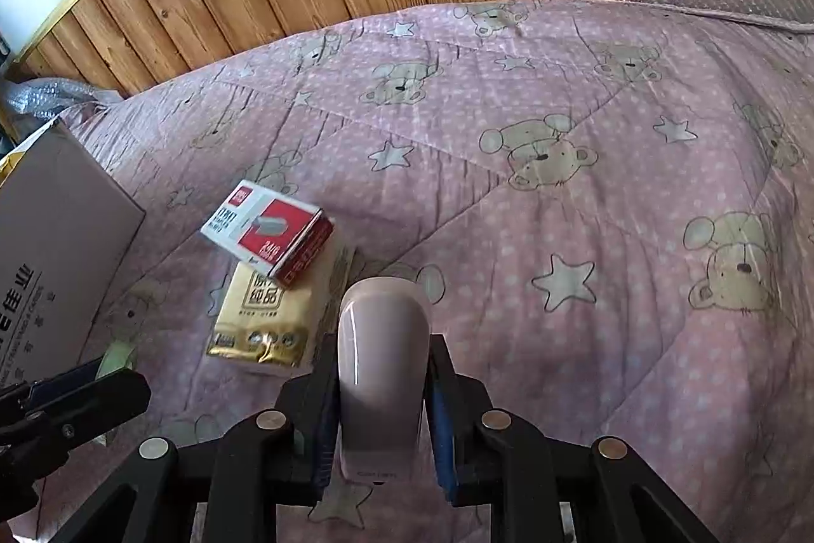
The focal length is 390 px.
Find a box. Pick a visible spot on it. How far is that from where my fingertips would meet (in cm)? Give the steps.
Where the fingertips would meet: pixel (384, 352), depth ~ 12.9 cm
Box: pixel (277, 234), depth ~ 16.5 cm
Forward = object depth - fingertip depth = 16.5 - 12.9 = 3.6 cm
Right of the fingertips ~ -4.6 cm
Down from the fingertips ~ -4.1 cm
Straight-line distance = sqrt(forward**2 + right**2 + down**2) = sqrt(3.6**2 + (-4.6)**2 + (-4.1)**2) = 7.1 cm
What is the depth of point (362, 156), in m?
0.242
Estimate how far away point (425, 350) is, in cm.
9.7
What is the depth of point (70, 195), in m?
0.218
